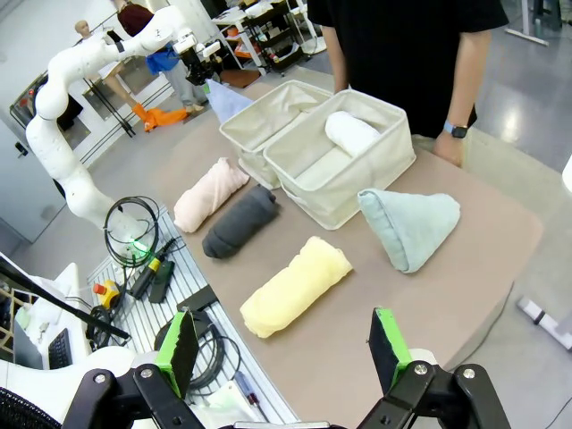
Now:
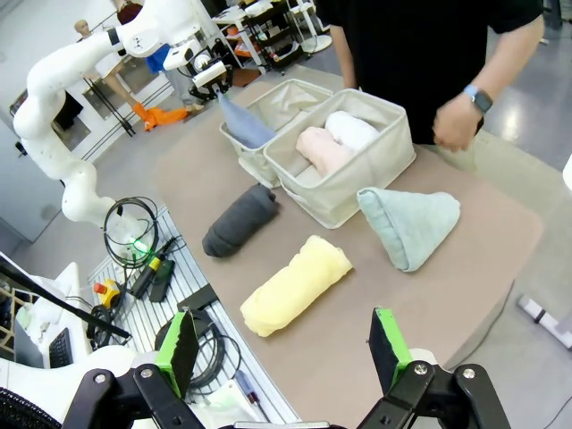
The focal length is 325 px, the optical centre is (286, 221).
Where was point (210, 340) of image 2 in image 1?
[210, 342]
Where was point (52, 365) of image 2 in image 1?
[51, 366]
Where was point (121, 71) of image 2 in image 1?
[121, 71]
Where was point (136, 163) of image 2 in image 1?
[136, 163]
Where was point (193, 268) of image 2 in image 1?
[193, 269]
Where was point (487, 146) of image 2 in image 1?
[487, 147]
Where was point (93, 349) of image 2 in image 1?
[92, 349]
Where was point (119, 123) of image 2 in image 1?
[119, 124]
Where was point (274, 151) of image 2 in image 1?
[274, 152]
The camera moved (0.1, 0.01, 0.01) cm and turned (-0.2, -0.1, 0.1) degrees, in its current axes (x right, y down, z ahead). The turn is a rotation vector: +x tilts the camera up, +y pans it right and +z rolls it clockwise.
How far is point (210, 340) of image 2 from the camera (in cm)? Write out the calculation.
Match in image 1: (210, 342)
Lens distortion: too large to triangulate
Estimated depth ≈ 82.3 cm
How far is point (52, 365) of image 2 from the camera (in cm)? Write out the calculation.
Match in image 1: (51, 366)
Lens distortion: too large to triangulate
Estimated depth ≈ 88.3 cm
